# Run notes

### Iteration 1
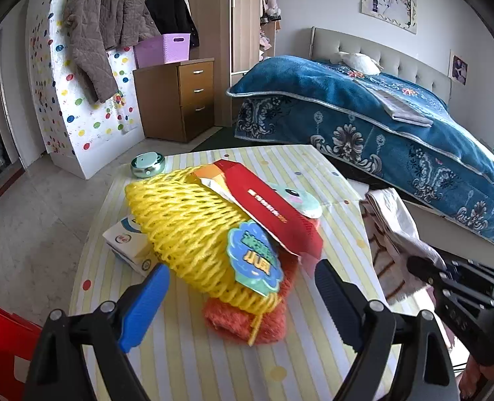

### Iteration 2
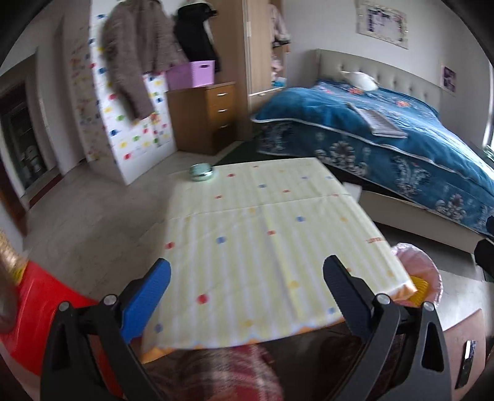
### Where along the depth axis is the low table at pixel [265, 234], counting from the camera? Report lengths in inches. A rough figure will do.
Approximately 14 in.

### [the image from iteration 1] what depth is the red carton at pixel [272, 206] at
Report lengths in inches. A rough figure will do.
It's 9 in away.

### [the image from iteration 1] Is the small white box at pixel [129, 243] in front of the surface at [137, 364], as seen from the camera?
nope

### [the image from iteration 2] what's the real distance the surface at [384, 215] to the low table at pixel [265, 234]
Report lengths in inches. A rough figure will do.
26 in

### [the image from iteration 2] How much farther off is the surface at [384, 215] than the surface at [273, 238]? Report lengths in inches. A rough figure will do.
Close to 14 in.

